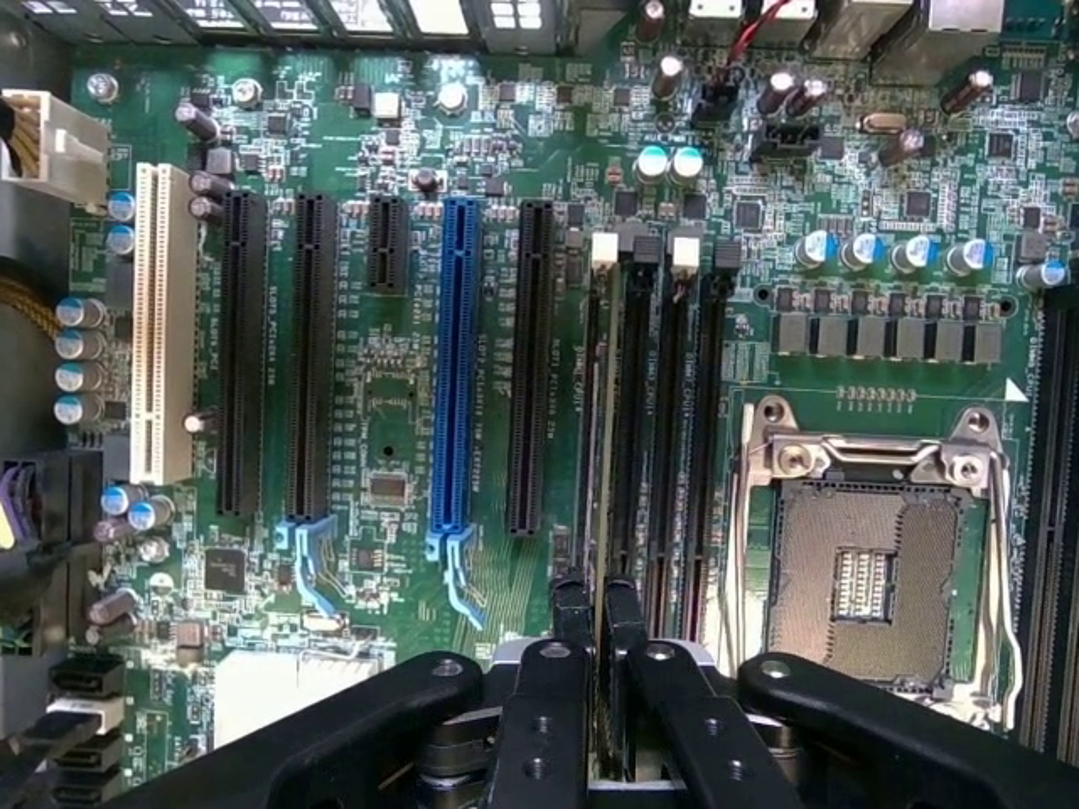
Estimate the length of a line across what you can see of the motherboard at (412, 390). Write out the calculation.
Actual span ≈ 27.3 cm
Endpoints: (56, 413), (1042, 352)
Span in pixels = √((1042 - 56)² + (413 - 352)²) = 988 px
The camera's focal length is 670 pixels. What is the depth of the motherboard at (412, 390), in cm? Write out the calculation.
Distance from the camera = focal length · actual span / span in pixels = 670 · 27.3 / 988 = 18.5 cm
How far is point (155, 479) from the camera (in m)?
0.176
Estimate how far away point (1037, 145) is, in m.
0.178
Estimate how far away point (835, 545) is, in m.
0.183
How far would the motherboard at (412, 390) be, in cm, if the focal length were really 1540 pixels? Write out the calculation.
Distance from the camera = focal length · actual span / span in pixels = 1540 · 27.3 / 988 = 42.6 cm
